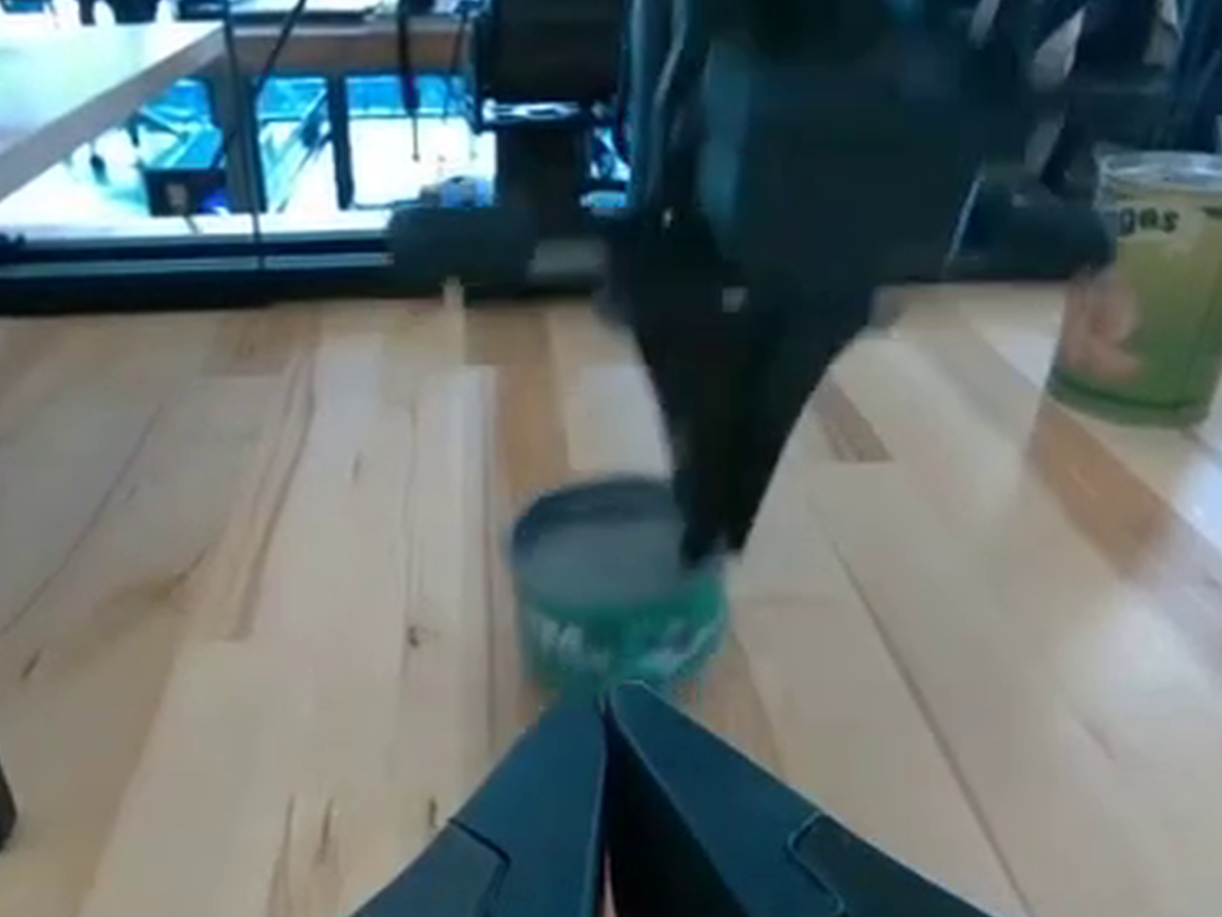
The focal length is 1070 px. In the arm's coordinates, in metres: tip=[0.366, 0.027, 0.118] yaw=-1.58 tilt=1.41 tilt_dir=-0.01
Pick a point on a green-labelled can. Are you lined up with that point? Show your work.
Green-labelled can: at (1190, 205)
Where the gripper would land, going straight down: below the picture
Error right in the picture ≈ 0.256 m
Error up in the picture ≈ 0.328 m
Picture right, in the arm's axes = (cos(yaw), sin(yaw)) = (cos(-1.58), sin(-1.58)) = (-0.009, -1.000)
Picture up, in the arm's axes = (-sin(yaw), cos(yaw)) = (1.000, -0.009)
Move = error right · picture right + error up · picture up = 0.256 · (-0.009, -1.000) + 0.328 · (1.000, -0.009) = (0.326, -0.259) m
Goal = tip + move = (0.366, 0.027) + (0.326, -0.259) = (0.692, -0.232) m
Distance to move = √(0.326² + (-0.259)²) = 0.416 m
Lined up (within 0.02 m)? 0.416 ≥ 0.02, so no
